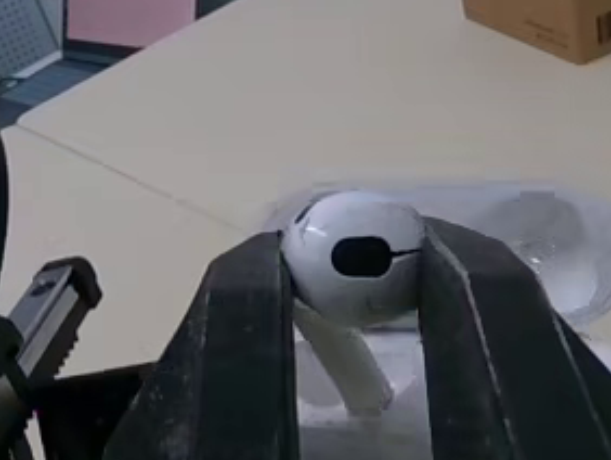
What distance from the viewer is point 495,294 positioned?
0.254 ft

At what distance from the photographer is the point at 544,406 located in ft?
0.219

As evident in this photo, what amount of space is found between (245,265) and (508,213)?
4.7cm

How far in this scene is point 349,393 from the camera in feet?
0.345

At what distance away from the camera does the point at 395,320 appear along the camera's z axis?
92 millimetres

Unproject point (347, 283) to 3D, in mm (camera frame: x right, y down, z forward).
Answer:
(4, 5, 90)

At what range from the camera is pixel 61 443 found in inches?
6.11

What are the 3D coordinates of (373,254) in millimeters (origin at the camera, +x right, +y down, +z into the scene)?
(7, 3, 91)

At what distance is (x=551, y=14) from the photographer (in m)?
0.546

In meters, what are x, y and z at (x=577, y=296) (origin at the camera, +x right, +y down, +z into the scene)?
(0.033, 0.008, 0.105)

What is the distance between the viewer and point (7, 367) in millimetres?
148

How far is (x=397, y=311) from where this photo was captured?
9.1cm

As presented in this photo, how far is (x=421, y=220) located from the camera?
97 mm
